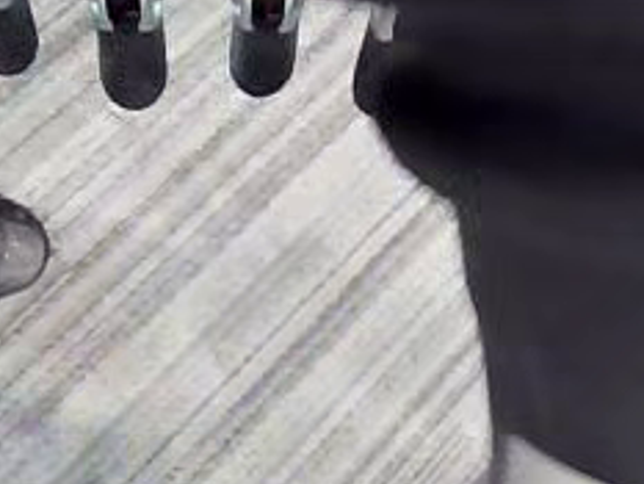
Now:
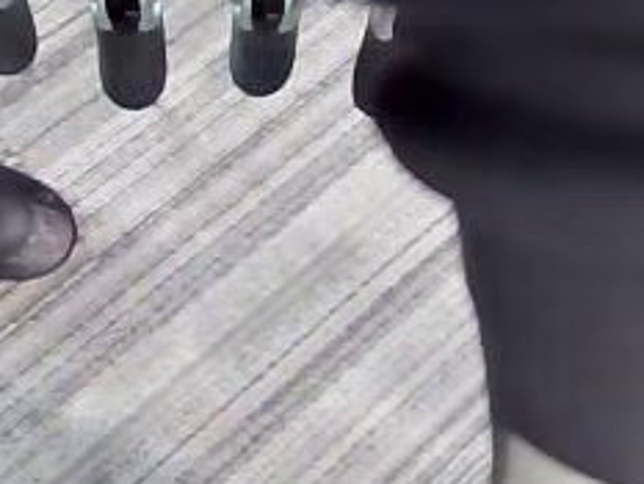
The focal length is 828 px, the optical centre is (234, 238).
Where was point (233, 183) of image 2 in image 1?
[197, 187]
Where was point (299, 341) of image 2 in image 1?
[273, 334]
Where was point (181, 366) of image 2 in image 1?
[161, 366]
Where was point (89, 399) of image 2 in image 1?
[75, 406]
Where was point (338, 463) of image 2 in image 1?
[320, 447]
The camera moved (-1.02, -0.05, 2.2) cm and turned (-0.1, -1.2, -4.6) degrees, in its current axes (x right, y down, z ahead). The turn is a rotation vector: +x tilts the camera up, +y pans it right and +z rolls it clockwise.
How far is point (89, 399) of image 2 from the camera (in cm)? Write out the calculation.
Same point in image 1: (75, 406)
Lens distortion: small
Corrected for the turn = (75, 406) rotated by (0.1, 1.2, 4.6) degrees = (80, 391)
Shift in x = 80 - 89 = -9 px, too small to triangulate
Depth by eye ≈ 51.8 cm
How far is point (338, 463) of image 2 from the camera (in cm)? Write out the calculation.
Same point in image 1: (320, 447)
Lens distortion: small
Corrected for the turn = (320, 447) rotated by (0.1, 1.2, 4.6) degrees = (320, 453)
Shift in x = 320 - 338 = -18 px
Pixels from centre = 320 - 234 = 86 px
Depth = (focal length * move right - pixels from centre * move ahead) / shift = (828 * (-1.02) - 86 * 2.2) / (-18) = (-844.56 - 189.2) / (-18) = -1033.76 / (-18) = 57.4 cm
